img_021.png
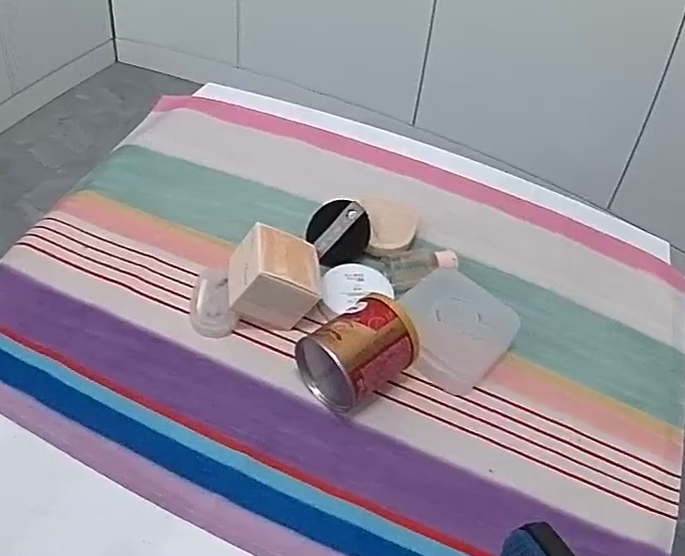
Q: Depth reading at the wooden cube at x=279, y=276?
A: It's roughly 16.1 in from the lens.
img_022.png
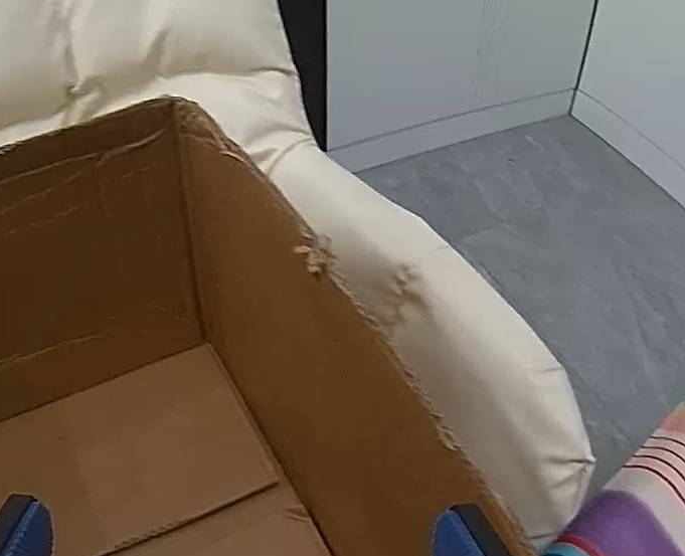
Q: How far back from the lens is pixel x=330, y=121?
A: Pixel x=330, y=121 sits about 46.6 in away.
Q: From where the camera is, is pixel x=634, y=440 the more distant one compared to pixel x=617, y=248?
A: No
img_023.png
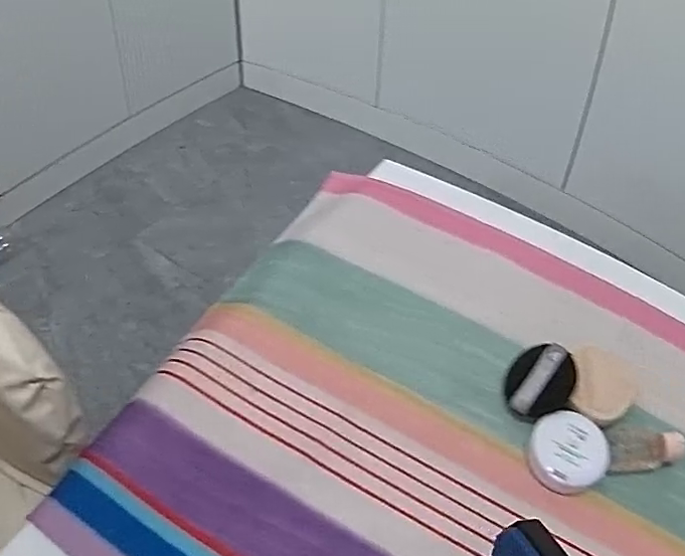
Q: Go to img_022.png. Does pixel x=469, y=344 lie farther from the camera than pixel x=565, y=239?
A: No
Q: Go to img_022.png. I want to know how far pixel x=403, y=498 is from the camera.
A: 9.1 in from the camera.
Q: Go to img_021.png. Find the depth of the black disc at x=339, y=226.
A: The black disc at x=339, y=226 sits about 19.5 in away.
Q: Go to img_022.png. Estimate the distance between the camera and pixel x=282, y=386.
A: The camera is 13.2 in from pixel x=282, y=386.
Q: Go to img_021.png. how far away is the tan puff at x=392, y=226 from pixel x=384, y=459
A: Best guess: 8.2 in.
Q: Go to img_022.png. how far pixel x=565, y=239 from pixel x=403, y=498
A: Estimated: 42.4 in.
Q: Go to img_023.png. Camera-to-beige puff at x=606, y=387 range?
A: Its depth is about 16.0 in.
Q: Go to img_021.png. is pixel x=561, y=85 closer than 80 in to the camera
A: Yes
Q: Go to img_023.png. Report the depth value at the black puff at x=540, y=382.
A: Roughly 15.7 in.
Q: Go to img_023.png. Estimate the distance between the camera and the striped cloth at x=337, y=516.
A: It's about 13.7 in away.
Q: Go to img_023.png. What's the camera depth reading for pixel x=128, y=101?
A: About 52.6 in.
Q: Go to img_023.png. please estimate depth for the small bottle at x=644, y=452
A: Depth: 15.0 in.
